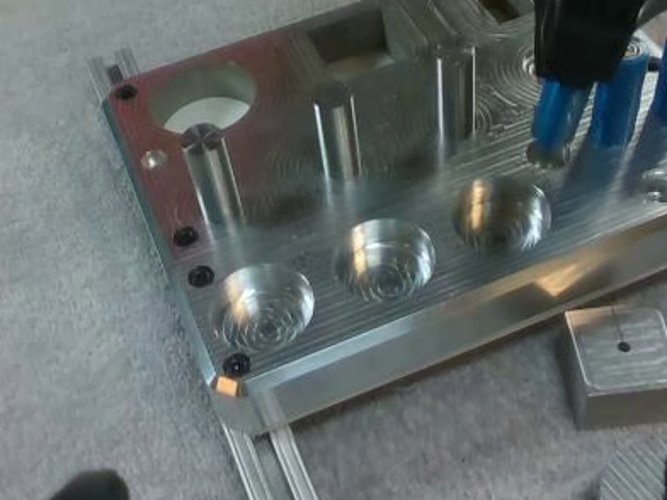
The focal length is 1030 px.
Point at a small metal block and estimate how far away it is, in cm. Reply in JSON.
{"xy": [620, 361], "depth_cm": 40.7}
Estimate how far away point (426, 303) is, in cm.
39.8
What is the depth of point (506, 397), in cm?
43.3
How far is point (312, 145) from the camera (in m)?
0.453
